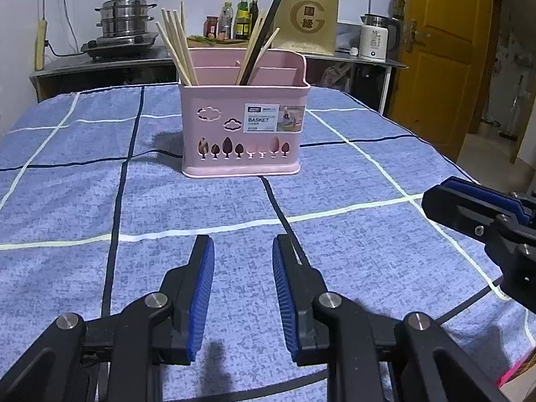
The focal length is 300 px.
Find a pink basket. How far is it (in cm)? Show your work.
Location: (237, 130)
Edge pixels: (181, 113), (304, 109)
Size in the image = √((304 - 181)² + (113 - 109)²) = 123 px
Actual size ≈ 13.8 cm
Distance = focal length × actual size / size in the image = 300 × 13.8 / 123 = 33.7 cm
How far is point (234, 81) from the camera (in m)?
0.345
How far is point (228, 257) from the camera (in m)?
0.242
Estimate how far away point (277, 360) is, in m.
0.162
